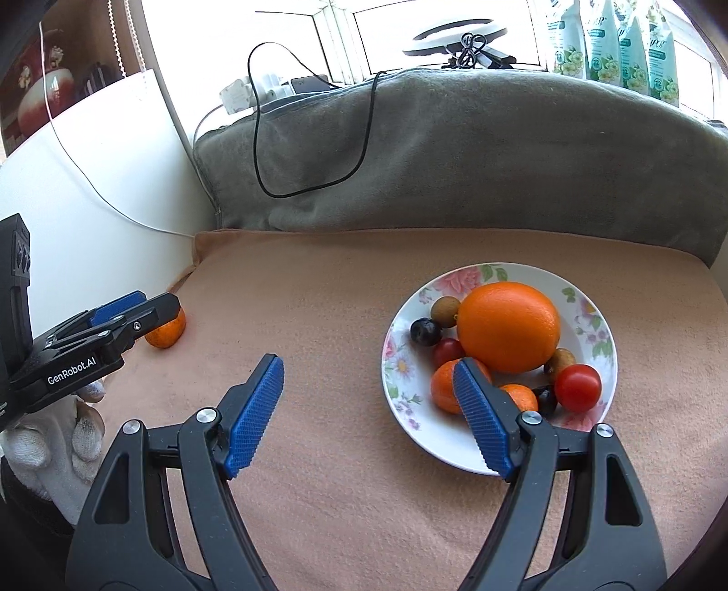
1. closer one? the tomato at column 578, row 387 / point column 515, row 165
the tomato at column 578, row 387
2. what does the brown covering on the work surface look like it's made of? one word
Fabric
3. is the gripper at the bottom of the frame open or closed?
It's open, with its two jaws spread well apart.
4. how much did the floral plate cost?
I can't tell the plate's price from a photo.
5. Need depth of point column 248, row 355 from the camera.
10.6 in
